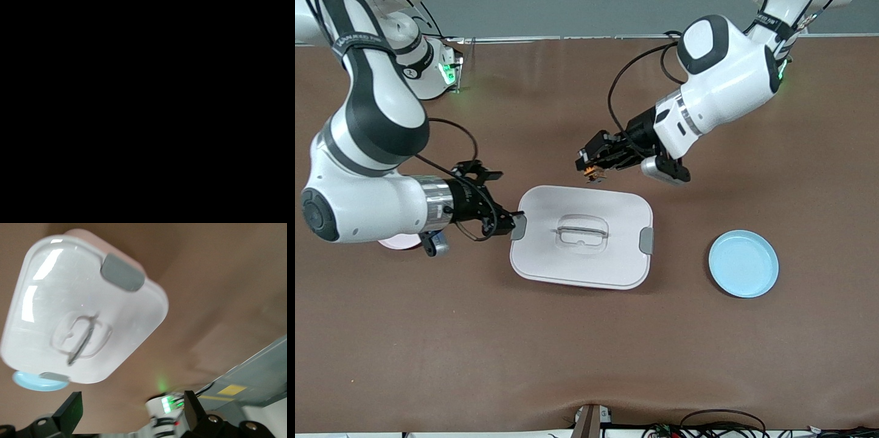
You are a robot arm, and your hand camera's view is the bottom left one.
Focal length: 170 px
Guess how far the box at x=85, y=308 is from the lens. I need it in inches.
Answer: Looks like 11.3 in.
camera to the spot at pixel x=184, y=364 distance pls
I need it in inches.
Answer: About 29.9 in.
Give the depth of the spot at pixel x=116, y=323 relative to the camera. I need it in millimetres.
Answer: Somewhere near 323 mm.
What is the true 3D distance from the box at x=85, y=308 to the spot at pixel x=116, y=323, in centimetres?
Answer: Approximately 6.3 cm.
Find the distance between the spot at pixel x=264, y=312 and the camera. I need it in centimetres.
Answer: Somewhere near 58.7 cm.
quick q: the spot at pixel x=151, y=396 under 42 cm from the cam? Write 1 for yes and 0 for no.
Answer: 0
